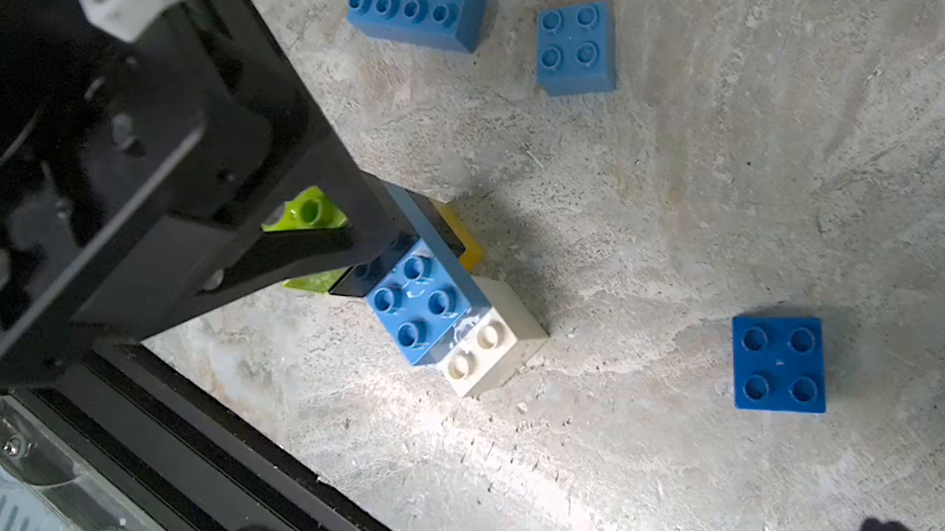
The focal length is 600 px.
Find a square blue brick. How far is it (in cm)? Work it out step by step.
Location: (775, 345)
Edges: (734, 364), (824, 364)
Size in pixels = 824 - 734 = 90 px
Real size ≈ 3.2 cm
Distance = focal length · real size / size in pixels = 600 · 3.2 / 90 = 21.3 cm
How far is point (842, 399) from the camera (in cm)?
23.0
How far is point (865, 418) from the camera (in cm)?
22.7
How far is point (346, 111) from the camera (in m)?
0.303
